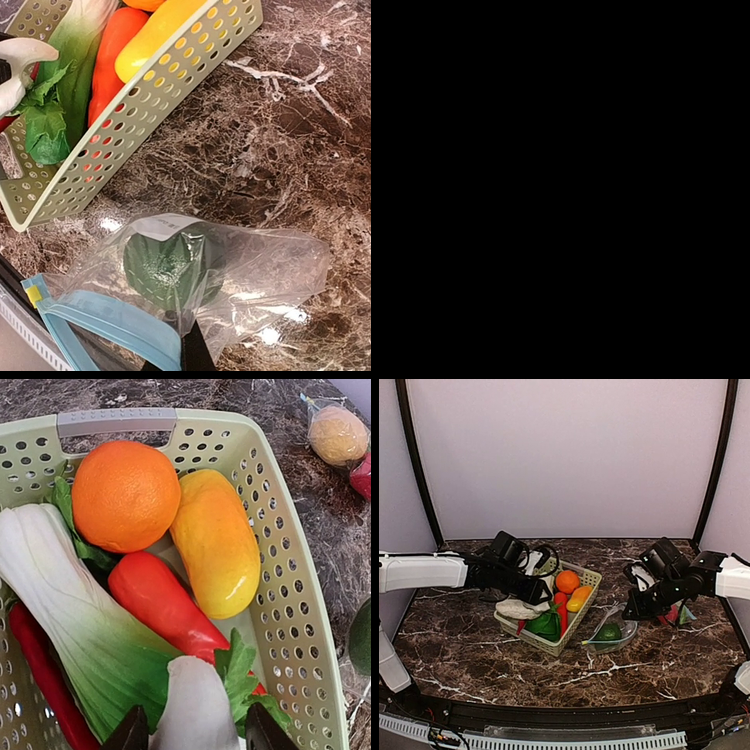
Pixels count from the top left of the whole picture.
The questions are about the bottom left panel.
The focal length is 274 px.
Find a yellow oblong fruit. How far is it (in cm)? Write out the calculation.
Position in the image: (216, 542)
Edge pixels: (181, 556), (251, 529)
Size in pixels = √((251 − 181)² + (556 − 529)²) = 75 px
Real size ≈ 5.3 cm
Distance from the camera = focal length × real size / size in pixels = 274 × 5.3 / 75 = 19.4 cm
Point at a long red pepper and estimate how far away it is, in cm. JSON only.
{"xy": [162, 606], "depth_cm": 17.2}
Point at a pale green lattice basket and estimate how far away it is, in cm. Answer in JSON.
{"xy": [303, 642], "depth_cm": 16.8}
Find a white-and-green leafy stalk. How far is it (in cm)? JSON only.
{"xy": [78, 610], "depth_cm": 13.9}
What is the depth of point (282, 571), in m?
0.182
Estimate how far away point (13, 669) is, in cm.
15.4
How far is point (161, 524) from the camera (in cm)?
16.7
